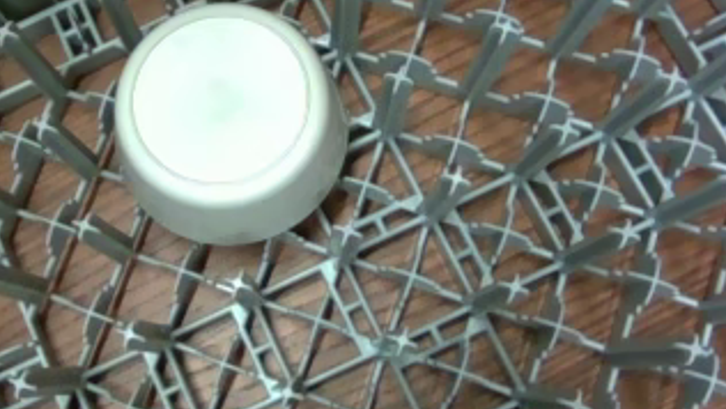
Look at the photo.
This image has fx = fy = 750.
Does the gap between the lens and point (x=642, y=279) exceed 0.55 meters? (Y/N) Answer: N
